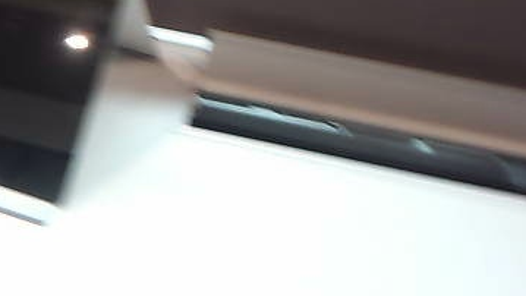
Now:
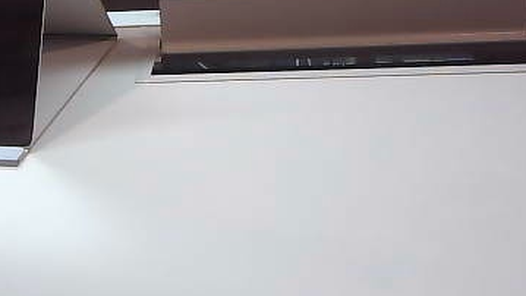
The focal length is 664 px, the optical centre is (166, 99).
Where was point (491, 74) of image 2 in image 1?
[504, 206]
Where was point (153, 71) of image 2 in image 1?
[191, 121]
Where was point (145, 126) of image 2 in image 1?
[171, 198]
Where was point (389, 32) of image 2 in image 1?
[420, 119]
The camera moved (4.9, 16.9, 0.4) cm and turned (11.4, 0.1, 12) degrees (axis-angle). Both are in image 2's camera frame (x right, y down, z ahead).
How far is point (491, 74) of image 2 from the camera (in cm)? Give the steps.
Same point in image 1: (504, 206)
Lens distortion: small
Without the rotation = (504, 206) rotated by (-11.4, -0.1, -12) degrees = (547, 269)
Parallax in y = 269 - 74 = 195 px
Pixels from centre = 269 - 99 = 170 px
Depth = (focal length * move down - pixels from centre * move ahead) / parallax = (664 * 16.9 - 170 * 0.4) / 195 = (11221.6 - 68) / 195 = 11153.6 / 195 = 57.2 cm
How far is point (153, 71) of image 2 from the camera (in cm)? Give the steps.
Same point in image 1: (191, 121)
Lens distortion: small
Without the rotation = (191, 121) rotated by (-11.4, -0.1, -12) degrees = (209, 249)
Parallax in y = 249 - 71 = 178 px
Pixels from centre = 249 - 99 = 150 px
Depth = (focal length * move down - pixels from centre * move ahead) / parallax = (664 * 16.9 - 150 * 0.4) / 178 = (11221.6 - 60) / 178 = 11161.6 / 178 = 62.7 cm
